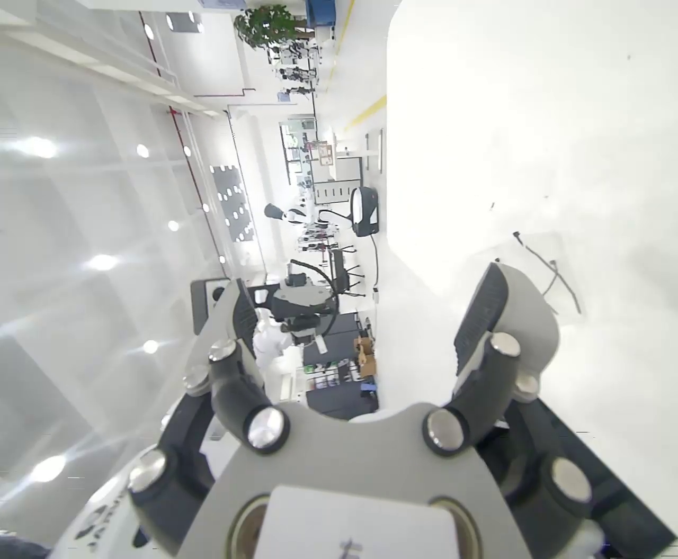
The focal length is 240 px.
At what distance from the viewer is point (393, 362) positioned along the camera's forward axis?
3.543 meters

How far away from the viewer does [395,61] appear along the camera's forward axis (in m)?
0.573

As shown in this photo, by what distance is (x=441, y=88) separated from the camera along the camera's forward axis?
40.4 centimetres

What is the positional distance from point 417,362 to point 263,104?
724.5cm

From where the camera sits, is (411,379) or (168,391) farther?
(168,391)

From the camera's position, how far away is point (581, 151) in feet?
0.690

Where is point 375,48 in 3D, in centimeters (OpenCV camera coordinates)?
(17.5, -238.2, 263.4)

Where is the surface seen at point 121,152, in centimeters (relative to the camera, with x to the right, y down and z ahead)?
(-497.9, -228.1, 494.0)

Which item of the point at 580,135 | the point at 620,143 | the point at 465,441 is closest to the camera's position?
the point at 465,441

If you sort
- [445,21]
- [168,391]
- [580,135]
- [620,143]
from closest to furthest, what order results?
[620,143]
[580,135]
[445,21]
[168,391]

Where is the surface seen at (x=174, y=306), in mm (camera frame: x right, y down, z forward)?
(-4213, 1025, 5350)

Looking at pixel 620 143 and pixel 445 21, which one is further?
pixel 445 21

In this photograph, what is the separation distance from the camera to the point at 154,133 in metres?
5.747

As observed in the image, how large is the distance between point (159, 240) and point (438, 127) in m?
6.818

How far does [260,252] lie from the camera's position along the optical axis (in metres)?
7.312

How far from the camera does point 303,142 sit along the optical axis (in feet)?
21.171

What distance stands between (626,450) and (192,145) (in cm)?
873.1

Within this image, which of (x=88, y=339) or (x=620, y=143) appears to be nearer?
(x=620, y=143)

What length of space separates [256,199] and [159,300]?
3535mm

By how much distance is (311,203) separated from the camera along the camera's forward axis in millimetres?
3384

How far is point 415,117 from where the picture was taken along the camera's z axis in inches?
20.09

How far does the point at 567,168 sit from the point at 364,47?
3.808 metres

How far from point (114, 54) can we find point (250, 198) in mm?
3561
